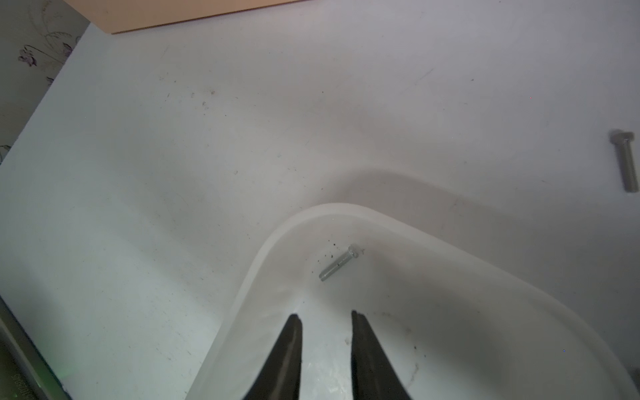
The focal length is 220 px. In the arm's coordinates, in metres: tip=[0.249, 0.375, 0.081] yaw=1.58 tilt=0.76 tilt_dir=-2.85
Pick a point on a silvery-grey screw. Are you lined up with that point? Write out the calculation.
Silvery-grey screw: at (340, 264)
Going straight down, the gripper lands at: (345, 301)
Gap right in the image ≈ -0.004 m
Gap up in the image ≈ 0.023 m
Image right, in the arm's axes = (cos(yaw), sin(yaw)) = (cos(1.58), sin(1.58)) = (-0.009, 1.000)
Image up, in the arm's axes = (-sin(yaw), cos(yaw)) = (-1.000, -0.009)
Move = gap right × image right + gap up × image up = -0.004 × (-0.009, 1.000) + 0.023 × (-1.000, -0.009) = (-0.023, -0.004) m
New position = tip + move = (0.249, 0.375) + (-0.023, -0.004) = (0.226, 0.371) m
Distance to move = √((-0.023)² + (-0.004)²) = 0.023 m
Lined up (within 0.02 m)? 0.023 ≥ 0.02, so no
